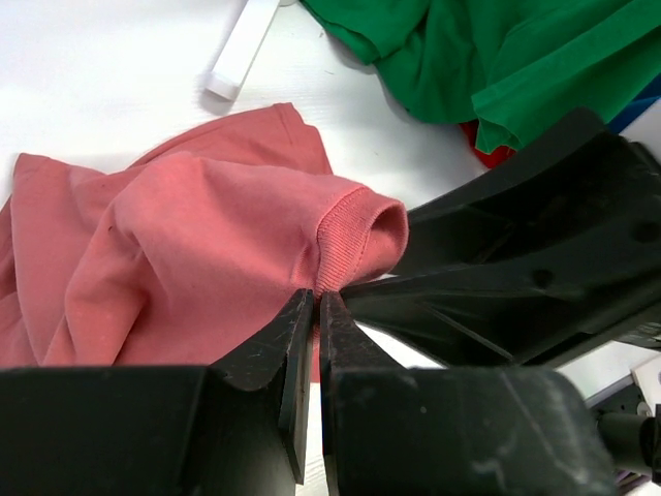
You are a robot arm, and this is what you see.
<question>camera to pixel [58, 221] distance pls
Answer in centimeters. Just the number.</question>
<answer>29.8</answer>
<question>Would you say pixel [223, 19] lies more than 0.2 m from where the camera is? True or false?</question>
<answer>true</answer>
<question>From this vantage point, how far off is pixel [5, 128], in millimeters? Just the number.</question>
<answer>317</answer>
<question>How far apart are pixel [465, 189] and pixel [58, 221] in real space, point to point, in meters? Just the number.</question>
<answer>0.289</answer>
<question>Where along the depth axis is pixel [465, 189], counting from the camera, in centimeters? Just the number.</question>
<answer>17.8</answer>
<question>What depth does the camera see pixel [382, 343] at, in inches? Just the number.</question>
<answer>16.0</answer>
